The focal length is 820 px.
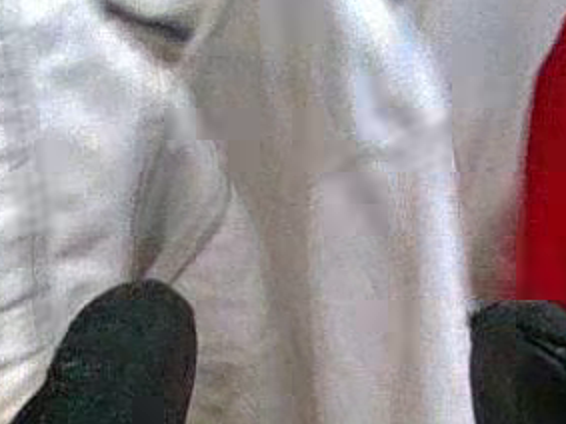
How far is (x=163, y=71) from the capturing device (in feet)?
0.960

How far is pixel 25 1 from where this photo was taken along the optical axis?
0.904 feet

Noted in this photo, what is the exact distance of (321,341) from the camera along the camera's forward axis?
339 millimetres

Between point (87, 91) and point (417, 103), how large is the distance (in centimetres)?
11.7

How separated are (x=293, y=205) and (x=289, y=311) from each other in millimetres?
54

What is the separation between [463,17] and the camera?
0.487 metres

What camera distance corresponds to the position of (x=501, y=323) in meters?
0.090

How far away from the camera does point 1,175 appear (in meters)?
0.281

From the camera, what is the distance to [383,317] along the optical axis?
1.051 ft

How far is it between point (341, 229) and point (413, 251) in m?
0.032

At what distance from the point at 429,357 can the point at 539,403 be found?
228mm

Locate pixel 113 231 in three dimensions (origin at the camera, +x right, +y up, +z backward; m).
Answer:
(-0.065, -0.008, -0.309)

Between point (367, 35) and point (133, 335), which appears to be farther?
point (367, 35)

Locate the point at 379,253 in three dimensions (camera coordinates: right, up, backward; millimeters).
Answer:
(37, -16, -314)

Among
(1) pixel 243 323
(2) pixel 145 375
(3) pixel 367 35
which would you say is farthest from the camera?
(1) pixel 243 323

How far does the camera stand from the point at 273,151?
1.063 feet

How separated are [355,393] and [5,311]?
5.72 inches

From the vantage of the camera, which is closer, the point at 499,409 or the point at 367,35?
the point at 499,409

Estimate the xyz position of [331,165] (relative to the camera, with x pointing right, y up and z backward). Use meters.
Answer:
(0.019, 0.018, -0.315)

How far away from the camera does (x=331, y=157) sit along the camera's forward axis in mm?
314

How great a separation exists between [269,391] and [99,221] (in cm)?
13.3

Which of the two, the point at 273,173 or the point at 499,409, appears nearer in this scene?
the point at 499,409

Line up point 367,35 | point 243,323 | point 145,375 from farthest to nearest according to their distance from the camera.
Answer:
point 243,323, point 367,35, point 145,375
